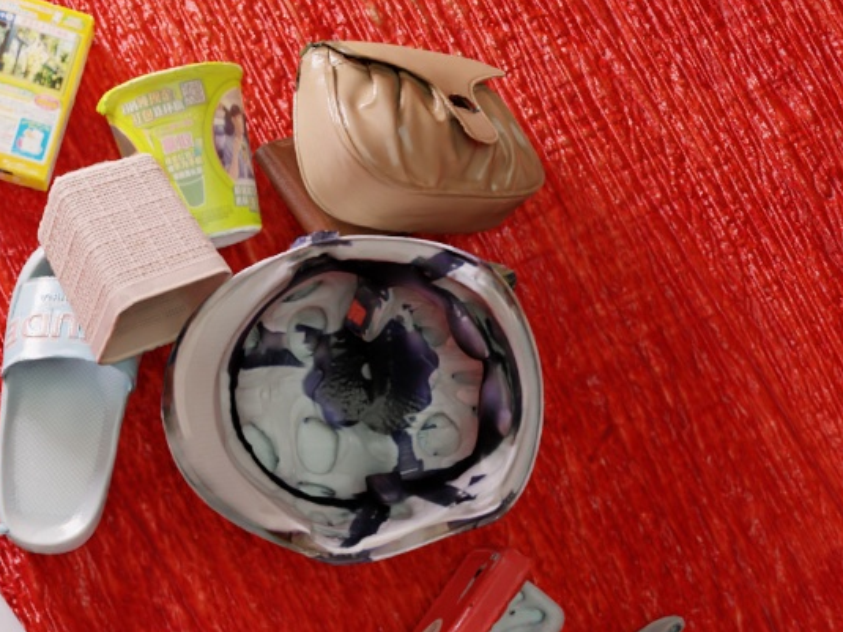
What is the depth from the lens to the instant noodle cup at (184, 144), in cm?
107.2
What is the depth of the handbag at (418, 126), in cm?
107.8
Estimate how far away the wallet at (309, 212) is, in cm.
109.4
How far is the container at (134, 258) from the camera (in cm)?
100.0
